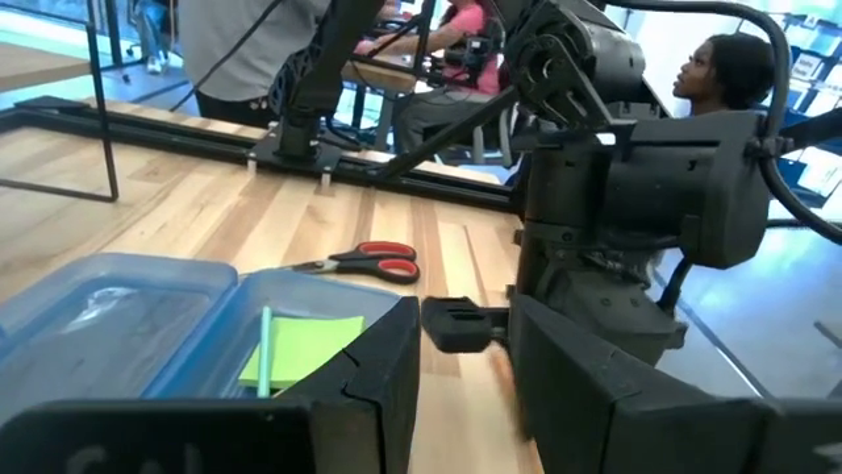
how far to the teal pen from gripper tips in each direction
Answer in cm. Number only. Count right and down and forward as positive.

-12.0, 12.2, 14.8

